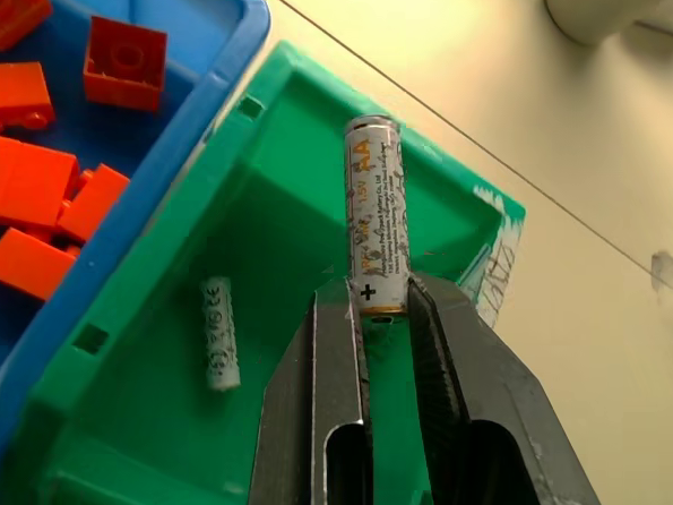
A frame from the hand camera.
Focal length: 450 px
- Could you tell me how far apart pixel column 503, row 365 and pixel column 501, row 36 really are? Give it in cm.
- Roughly 34.9 centimeters.
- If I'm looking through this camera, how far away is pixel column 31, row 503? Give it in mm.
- Roughly 114 millimeters.
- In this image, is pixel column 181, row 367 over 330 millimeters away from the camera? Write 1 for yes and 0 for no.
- 0
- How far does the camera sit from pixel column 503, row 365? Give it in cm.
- Roughly 6.6 centimeters.
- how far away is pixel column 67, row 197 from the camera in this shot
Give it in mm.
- Roughly 170 millimeters.
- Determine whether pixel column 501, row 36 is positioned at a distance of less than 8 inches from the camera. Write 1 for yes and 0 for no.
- 0
